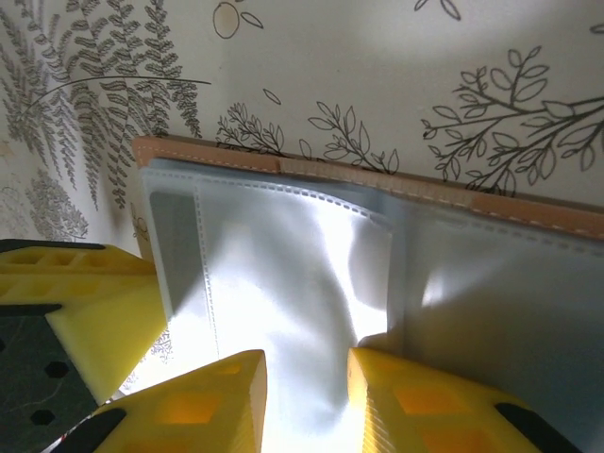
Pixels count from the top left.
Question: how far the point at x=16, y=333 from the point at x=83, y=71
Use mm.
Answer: 91 mm.

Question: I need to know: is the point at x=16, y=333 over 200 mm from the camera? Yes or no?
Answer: No.

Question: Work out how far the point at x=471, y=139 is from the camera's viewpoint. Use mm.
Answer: 65 mm.

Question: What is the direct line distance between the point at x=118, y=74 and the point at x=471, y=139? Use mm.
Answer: 111 mm.

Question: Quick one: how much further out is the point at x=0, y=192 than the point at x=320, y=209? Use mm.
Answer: 158 mm.

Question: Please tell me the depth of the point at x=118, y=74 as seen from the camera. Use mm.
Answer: 120 mm.

